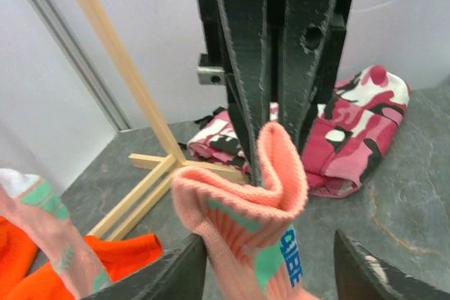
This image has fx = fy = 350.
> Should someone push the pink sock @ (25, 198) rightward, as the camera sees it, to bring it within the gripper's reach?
Yes
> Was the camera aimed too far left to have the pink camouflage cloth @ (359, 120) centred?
Yes
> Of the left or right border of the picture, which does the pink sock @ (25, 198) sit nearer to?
Left
